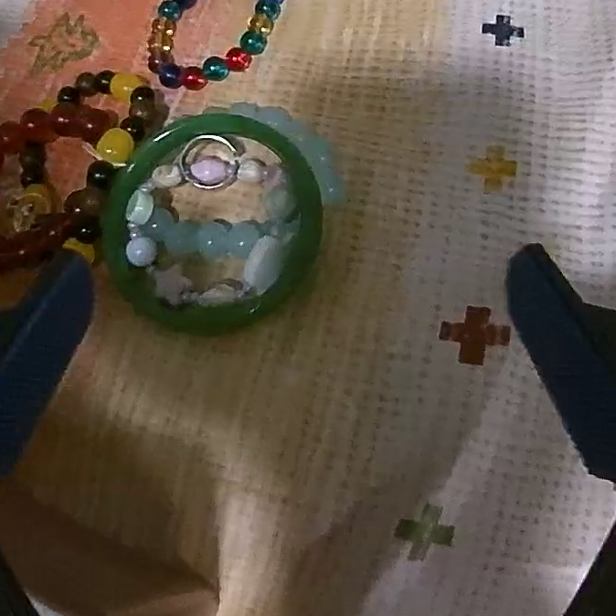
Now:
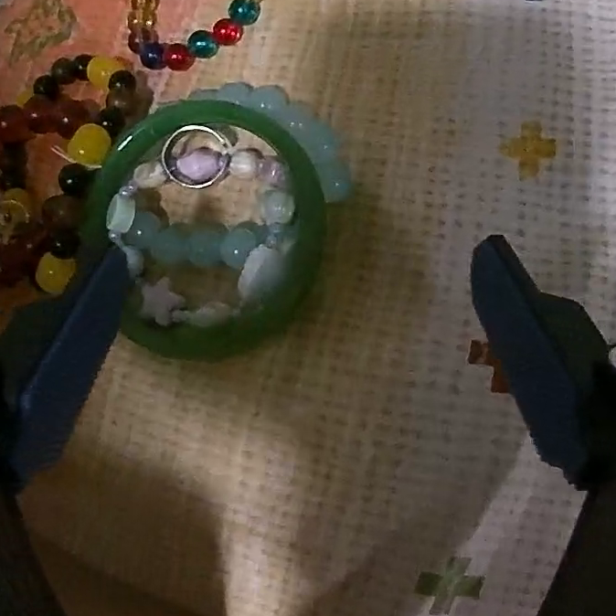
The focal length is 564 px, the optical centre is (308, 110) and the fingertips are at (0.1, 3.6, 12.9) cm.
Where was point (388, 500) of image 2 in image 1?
[370, 458]
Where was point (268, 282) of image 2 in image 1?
[269, 269]
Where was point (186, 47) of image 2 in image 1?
[201, 70]
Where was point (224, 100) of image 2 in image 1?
[237, 114]
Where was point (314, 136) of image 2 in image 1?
[314, 149]
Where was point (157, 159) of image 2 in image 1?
[175, 162]
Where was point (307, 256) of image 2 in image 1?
[304, 248]
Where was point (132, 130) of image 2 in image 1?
[153, 137]
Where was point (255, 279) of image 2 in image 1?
[258, 266]
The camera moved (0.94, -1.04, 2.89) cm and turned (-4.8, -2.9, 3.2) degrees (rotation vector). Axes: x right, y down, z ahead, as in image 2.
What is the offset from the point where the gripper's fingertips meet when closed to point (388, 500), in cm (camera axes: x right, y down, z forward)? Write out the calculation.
In image 1: (370, 458)
Lens distortion: too large to triangulate
Depth ≈ 10.9 cm
Right of the camera ≈ 1.9 cm
Down from the camera ≈ 9.3 cm
From the fingertips = (right, down, depth) − fingertips = (1.9, 9.3, 10.9) − (0.1, 3.6, 12.9) = (1.8, 5.7, -2.0) cm
Would closing now pinch that exact spot? no
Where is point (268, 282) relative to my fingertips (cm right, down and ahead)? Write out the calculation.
In image 1: (269, 269)
Lens distortion: small
With the camera's turn undone = (269, 269) rotated by (4.8, 2.9, -3.2) degrees = (306, 220)
Disparity in y = 220 − 282 = -62 px
Pixels from centre = 220 − 110 = 110 px
Depth = (focal length × move down − pixels from centre × move ahead) ÷ disparity = (564 × (-1.04) − 110 × 2.89) ÷ (-62) = (-586.56 − 317.9) ÷ (-62) = -904.46 ÷ (-62) = 14.6 cm
Right of the camera ≈ -1.1 cm
Down from the camera ≈ 4.6 cm
From the fingertips = (right, down, depth) − fingertips = (-1.1, 4.6, 14.6) − (0.1, 3.6, 12.9) = (-1.2, 1.0, 1.7) cm
Would closing now pinch that exact spot? maybe
